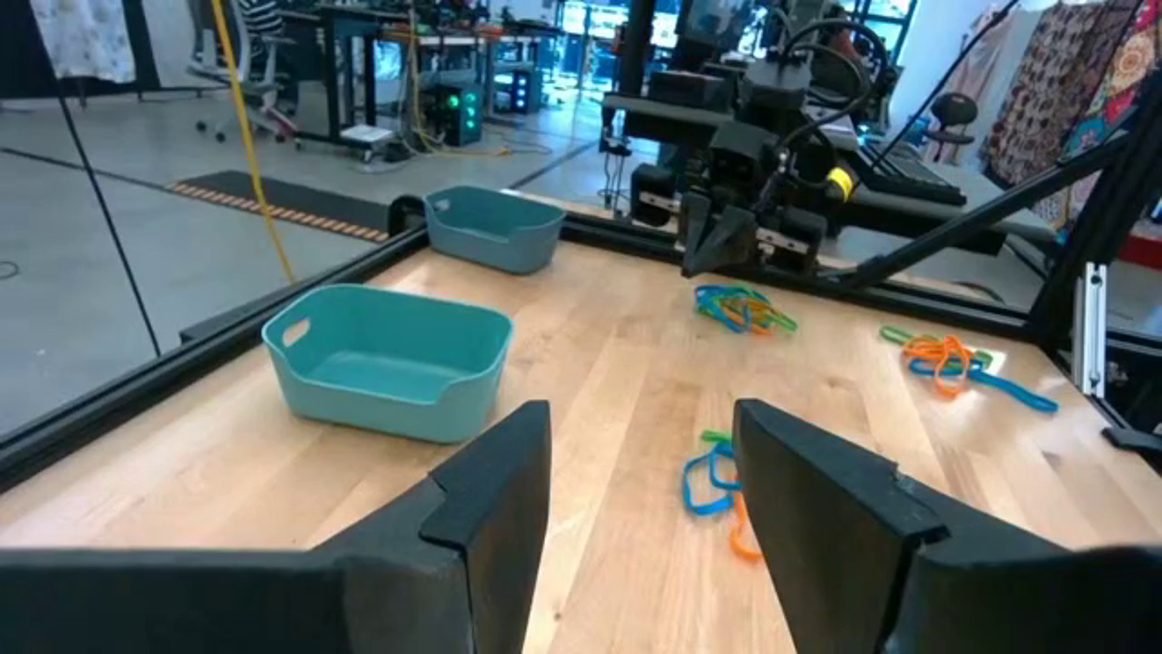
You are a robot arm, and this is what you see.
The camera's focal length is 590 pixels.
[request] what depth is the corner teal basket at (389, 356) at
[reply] About 46.2 centimeters
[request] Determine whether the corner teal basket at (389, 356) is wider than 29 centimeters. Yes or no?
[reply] No
